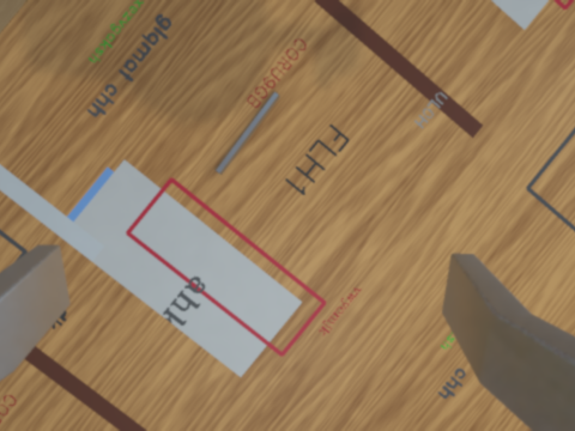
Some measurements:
[INFO] depth of the point at <103, 386>: 367 millimeters
[INFO] the point at <466, 238> depth value: 380 millimeters
[INFO] the point at <0, 220> distance from lens: 356 millimeters
